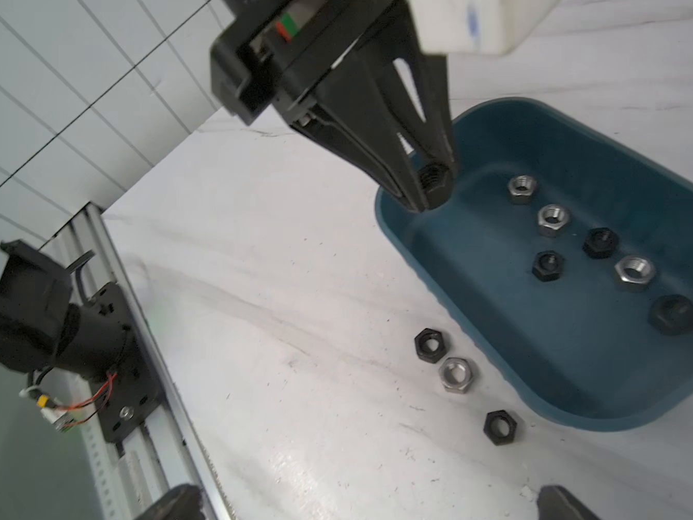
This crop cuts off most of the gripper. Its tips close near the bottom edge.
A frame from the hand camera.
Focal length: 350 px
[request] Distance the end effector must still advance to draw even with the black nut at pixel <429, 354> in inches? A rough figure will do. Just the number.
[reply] 7
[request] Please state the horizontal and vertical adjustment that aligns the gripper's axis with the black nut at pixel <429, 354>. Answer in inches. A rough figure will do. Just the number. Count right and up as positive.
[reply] (2, -3)
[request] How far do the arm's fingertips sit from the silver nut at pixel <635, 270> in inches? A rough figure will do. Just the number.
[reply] 11
